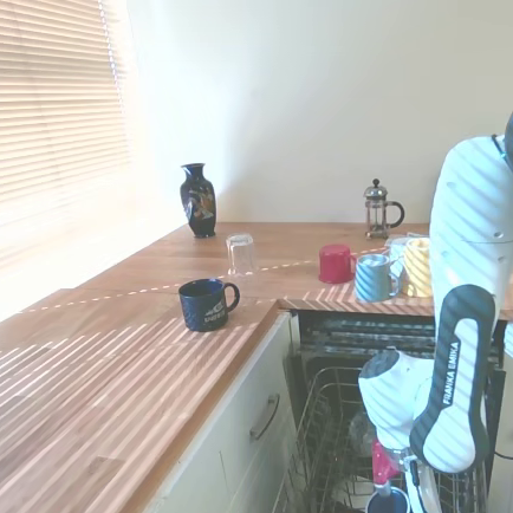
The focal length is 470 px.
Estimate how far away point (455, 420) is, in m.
0.59
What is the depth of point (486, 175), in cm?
53.8
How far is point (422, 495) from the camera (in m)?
0.68
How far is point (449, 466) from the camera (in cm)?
60.3
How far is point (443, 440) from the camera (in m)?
0.59
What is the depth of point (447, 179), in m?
0.57
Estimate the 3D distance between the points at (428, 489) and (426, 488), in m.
0.004
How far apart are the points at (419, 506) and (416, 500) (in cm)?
1.1
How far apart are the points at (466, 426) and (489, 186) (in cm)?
29.3
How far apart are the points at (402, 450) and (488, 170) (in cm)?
42.7
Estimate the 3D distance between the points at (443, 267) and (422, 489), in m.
0.34
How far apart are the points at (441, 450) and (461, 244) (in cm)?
26.2
